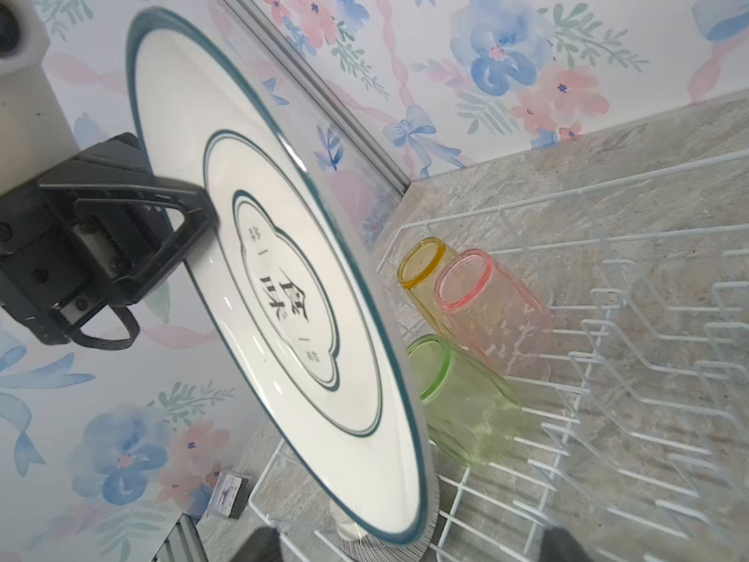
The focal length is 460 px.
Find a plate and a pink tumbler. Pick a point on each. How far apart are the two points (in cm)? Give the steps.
Plate: at (282, 275), depth: about 16.9 cm
Pink tumbler: at (500, 320), depth: about 40.2 cm
Gap across the image: about 13.0 cm
Depth gap = 40.2 - 16.9 = 23.3 cm
Total distance = sqrt(gap across the image^2 + depth gap^2) = sqrt(13.0^2 + 23.3^2) = 26.7 cm
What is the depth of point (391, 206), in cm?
100.7
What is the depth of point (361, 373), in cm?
14.7
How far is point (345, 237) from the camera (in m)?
0.121
